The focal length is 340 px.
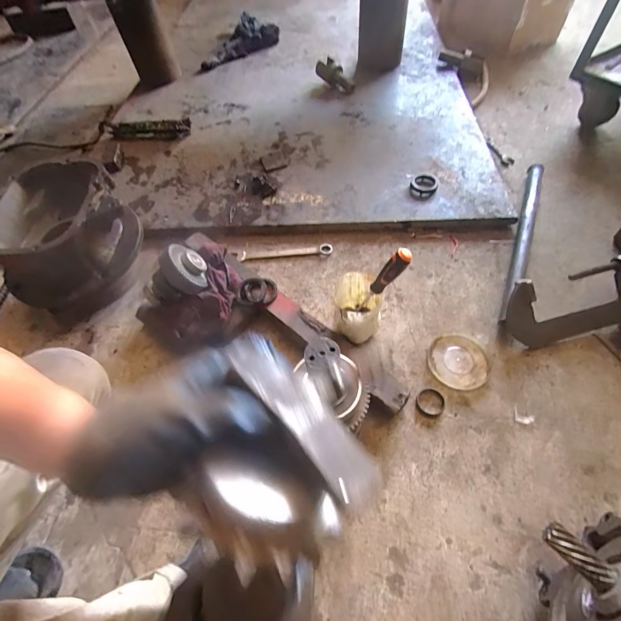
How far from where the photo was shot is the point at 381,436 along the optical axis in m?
0.59

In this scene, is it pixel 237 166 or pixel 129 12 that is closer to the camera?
pixel 237 166

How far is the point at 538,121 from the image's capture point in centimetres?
108.5

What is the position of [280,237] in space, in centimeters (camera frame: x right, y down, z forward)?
(-7.8, -18.8, 87.0)

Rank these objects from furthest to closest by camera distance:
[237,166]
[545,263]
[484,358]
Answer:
1. [237,166]
2. [545,263]
3. [484,358]

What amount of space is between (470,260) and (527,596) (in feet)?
2.02

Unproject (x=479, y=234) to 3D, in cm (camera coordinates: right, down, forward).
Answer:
(41.1, -18.5, 81.8)

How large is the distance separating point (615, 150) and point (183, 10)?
6.838ft

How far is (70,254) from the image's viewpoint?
69.0 centimetres

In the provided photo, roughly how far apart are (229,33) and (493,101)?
1335mm

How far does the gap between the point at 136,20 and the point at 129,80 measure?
0.26 metres

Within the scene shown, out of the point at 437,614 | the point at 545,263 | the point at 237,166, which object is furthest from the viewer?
the point at 237,166

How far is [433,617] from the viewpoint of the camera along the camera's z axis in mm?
458

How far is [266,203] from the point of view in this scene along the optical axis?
92.4 centimetres

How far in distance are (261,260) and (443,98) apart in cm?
87.2

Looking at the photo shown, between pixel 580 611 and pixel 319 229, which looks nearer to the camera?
pixel 580 611

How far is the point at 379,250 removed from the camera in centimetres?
83.0

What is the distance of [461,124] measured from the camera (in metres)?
1.04

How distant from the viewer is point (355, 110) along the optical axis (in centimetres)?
113.7

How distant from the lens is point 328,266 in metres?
0.83

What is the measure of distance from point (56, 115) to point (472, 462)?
5.955 feet

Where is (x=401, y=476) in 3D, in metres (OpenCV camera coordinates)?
(0.151, 0.275, 0.556)

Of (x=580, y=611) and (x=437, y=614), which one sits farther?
(x=437, y=614)
